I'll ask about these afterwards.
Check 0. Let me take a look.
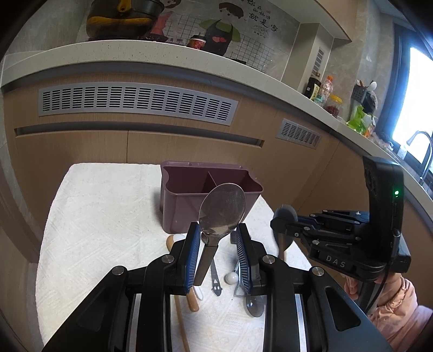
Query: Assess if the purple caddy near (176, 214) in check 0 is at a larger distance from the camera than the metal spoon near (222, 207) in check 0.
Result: Yes
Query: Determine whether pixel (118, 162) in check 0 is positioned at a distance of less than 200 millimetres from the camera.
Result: No
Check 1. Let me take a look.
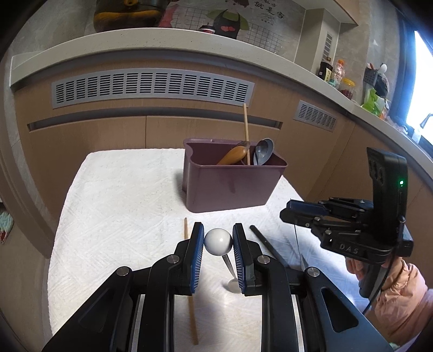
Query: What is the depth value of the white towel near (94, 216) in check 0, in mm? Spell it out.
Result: Two hundred sixty millimetres
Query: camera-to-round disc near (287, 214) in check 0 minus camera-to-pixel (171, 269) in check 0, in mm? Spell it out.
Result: One hundred sixteen millimetres
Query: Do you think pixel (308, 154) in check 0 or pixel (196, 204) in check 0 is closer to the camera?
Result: Pixel (196, 204) in check 0
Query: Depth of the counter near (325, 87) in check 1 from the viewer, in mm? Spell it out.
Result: Four hundred forty-one millimetres
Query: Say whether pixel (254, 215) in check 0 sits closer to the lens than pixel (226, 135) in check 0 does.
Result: Yes
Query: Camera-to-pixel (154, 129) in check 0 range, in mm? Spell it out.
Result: Four hundred twenty-one millimetres
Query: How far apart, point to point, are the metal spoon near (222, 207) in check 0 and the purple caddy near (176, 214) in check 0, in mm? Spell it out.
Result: One hundred sixty-one millimetres
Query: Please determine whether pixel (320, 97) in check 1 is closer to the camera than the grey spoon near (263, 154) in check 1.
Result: No
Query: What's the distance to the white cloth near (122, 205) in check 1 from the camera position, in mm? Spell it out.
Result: Two hundred seventy-two millimetres
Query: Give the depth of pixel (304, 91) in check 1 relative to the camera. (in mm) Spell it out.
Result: Four hundred sixty-five millimetres
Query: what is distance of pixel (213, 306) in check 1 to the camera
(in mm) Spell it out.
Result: One hundred seventy-six millimetres
